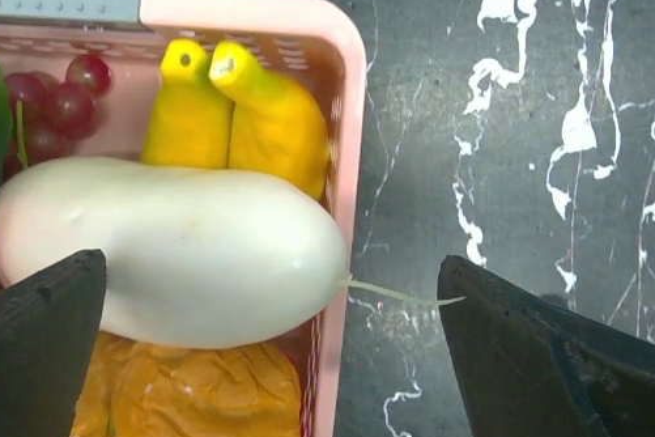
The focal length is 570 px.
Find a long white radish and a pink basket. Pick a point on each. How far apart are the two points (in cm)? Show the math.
Long white radish: at (181, 254), depth ≈ 14.7 cm
Pink basket: at (258, 5), depth ≈ 15.8 cm
Difference across the image ≈ 7.1 cm
Depth difference = 15.8 − 14.7 = 1.1 cm
Total distance = √(difference across the image² + depth difference²) = √(7.1² + 1.1²) = 7.2 cm
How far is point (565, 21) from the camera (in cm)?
22.5
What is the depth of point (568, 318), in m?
0.098
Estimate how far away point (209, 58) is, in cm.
16.4
